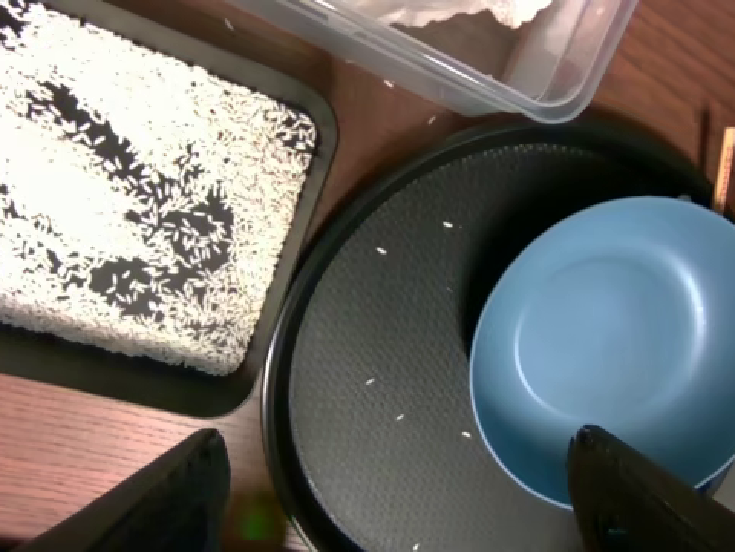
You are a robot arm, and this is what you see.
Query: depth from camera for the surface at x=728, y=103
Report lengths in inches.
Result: 12.7 in
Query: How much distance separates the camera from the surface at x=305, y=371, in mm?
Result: 314 mm
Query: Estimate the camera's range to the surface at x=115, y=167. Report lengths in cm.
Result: 27.8 cm
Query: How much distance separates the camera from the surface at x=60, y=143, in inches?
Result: 10.7 in
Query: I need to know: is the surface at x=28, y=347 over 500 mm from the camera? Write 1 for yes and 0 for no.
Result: 0
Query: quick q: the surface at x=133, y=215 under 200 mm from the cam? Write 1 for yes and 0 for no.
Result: 0
